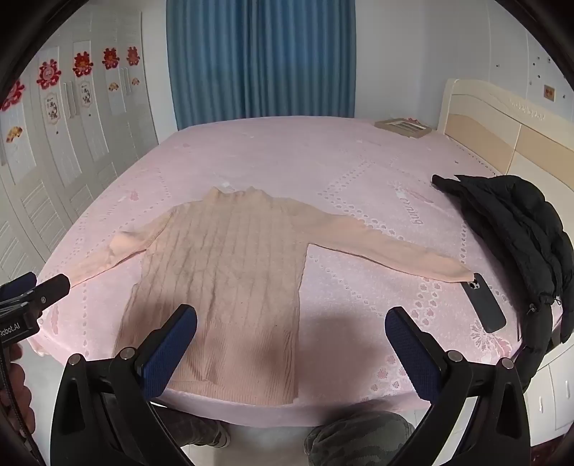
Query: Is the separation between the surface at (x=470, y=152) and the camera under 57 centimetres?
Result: no
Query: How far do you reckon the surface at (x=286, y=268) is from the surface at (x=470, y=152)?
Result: 161.0 centimetres
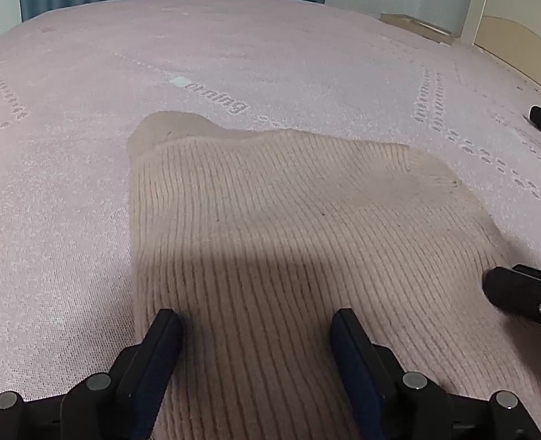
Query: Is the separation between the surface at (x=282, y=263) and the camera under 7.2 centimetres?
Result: no
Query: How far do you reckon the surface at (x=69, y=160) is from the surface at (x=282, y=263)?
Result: 20.7 centimetres
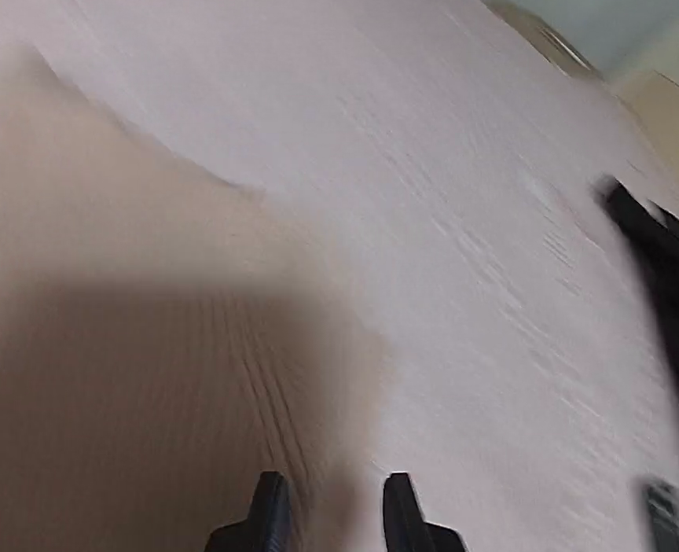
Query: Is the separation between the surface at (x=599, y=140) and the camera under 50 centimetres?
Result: no
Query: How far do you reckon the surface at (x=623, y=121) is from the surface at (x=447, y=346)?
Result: 143.7 centimetres
